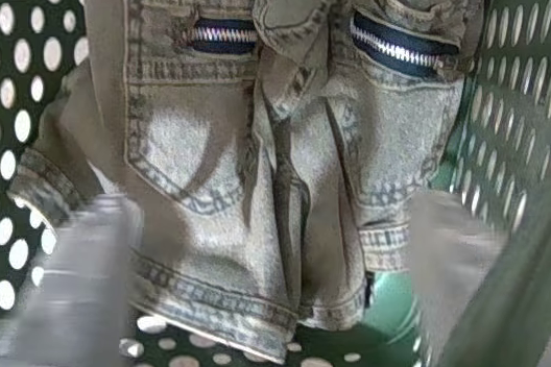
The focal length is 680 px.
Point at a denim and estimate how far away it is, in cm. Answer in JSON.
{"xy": [268, 140], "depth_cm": 39.0}
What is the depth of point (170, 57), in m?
0.37
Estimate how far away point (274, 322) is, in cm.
39.3
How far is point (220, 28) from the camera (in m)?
0.36
